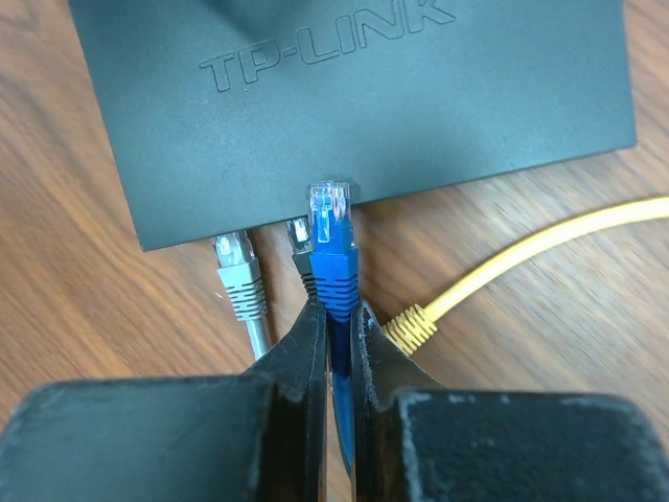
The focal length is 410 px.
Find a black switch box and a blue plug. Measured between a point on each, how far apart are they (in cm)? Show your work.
Black switch box: pixel (439, 115), depth ≈ 11.8 cm
Blue plug: pixel (332, 246), depth ≈ 12.1 cm
Difference in the image plane ≈ 4.9 cm
Depth difference = 12.1 − 11.8 = 0.3 cm
Straight-line distance = √(difference in the image plane² + depth difference²) = √(4.9² + 0.3²) = 4.9 cm
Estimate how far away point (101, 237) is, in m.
0.178
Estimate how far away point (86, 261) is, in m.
0.182
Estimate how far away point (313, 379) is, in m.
0.081
